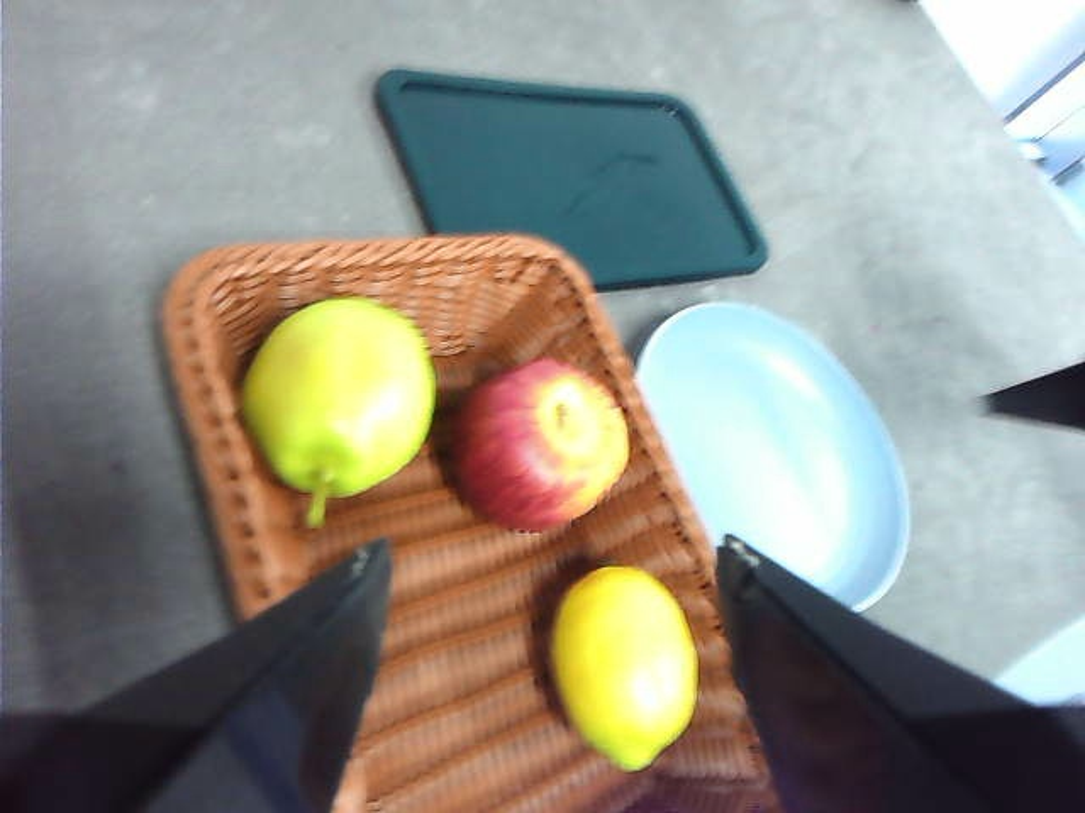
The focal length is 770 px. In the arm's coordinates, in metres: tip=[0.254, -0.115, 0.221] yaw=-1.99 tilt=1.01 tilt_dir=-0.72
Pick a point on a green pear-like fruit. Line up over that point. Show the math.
Green pear-like fruit: pixel (336, 395)
Going straight down, the gripper lands at: (316, 759)
Error right in the image: about -0.028 m (as if seen from straight overhead; perspective puts the point's pixel right of the landing spot)
Error up in the image: about 0.106 m
Image right, in the arm's axes = (cos(yaw), sin(yaw)) = (cos(-1.99), sin(-1.99)) = (-0.407, -0.913)
Image up, in the arm's axes = (-sin(yaw), cos(yaw)) = (0.913, -0.407)
Move = error right * image right + error up * image up = -0.028 * (-0.407, -0.913) + 0.106 * (0.913, -0.407) = (0.108, -0.018) m
New position = tip + move = (0.254, -0.115) + (0.108, -0.018) = (0.362, -0.133) m
Distance to move = sqrt(0.108^2 + (-0.018)^2) = 0.109 m
Lined up to begin with (within 0.02 m)? 0.109 >= 0.02, so no
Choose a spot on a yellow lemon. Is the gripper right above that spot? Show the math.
Yellow lemon: pixel (626, 666)
Going straight down, the gripper lands at: (316, 759)
Error right in the image: about 0.101 m
Error up in the image: about 0.030 m
Image right, in the arm's axes = (cos(yaw), sin(yaw)) = (cos(-1.99), sin(-1.99)) = (-0.407, -0.913)
Image up, in the arm's axes = (-sin(yaw), cos(yaw)) = (0.913, -0.407)
Move = error right * image right + error up * image up = 0.101 * (-0.407, -0.913) + 0.030 * (0.913, -0.407) = (-0.014, -0.104) m
New position = tip + move = (0.254, -0.115) + (-0.014, -0.104) = (0.240, -0.219) m
Distance to move = sqrt((-0.014)^2 + (-0.104)^2) = 0.105 m
Lined up (within 0.02 m)? 0.105 >= 0.02, so no
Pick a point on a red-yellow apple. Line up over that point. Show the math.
Red-yellow apple: pixel (539, 444)
Going straight down, the gripper lands at: (316, 759)
Error right in the image: about 0.055 m
Error up in the image: about 0.109 m
Image right, in the arm's axes = (cos(yaw), sin(yaw)) = (cos(-1.99), sin(-1.99)) = (-0.407, -0.913)
Image up, in the arm's axes = (-sin(yaw), cos(yaw)) = (0.913, -0.407)
Move = error right * image right + error up * image up = 0.055 * (-0.407, -0.913) + 0.109 * (0.913, -0.407) = (0.077, -0.095) m
New position = tip + move = (0.254, -0.115) + (0.077, -0.095) = (0.331, -0.210) m
Distance to move = sqrt(0.077^2 + (-0.095)^2) = 0.122 m
Lined up to begin with (within 0.02 m)? 0.122 >= 0.02, so no
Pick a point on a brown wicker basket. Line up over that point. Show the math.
Brown wicker basket: pixel (212, 305)
Going straight down, the gripper lands at: (316, 759)
Error right in the image: about -0.076 m
Error up in the image: about 0.144 m
Image right, in the arm's axes = (cos(yaw), sin(yaw)) = (cos(-1.99), sin(-1.99)) = (-0.407, -0.913)
Image up, in the arm's axes = (-sin(yaw), cos(yaw)) = (0.913, -0.407)
Move = error right * image right + error up * image up = -0.076 * (-0.407, -0.913) + 0.144 * (0.913, -0.407) = (0.162, 0.011) m
New position = tip + move = (0.254, -0.115) + (0.162, 0.011) = (0.416, -0.104) m
Distance to move = sqrt(0.162^2 + 0.011^2) = 0.162 m
Lined up to begin with (within 0.02 m)? 0.162 >= 0.02, so no
